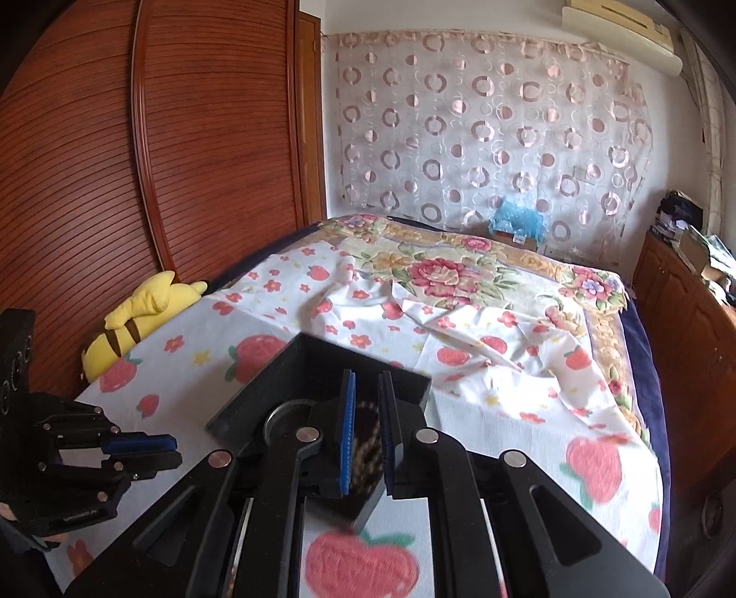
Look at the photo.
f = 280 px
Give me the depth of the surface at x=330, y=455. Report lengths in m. 0.07 m.
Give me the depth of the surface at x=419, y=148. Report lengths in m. 1.69 m.
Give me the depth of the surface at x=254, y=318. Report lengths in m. 0.37 m.
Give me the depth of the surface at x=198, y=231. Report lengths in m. 0.82 m.
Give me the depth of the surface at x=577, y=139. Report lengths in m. 1.13 m.
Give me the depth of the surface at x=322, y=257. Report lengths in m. 1.02 m.
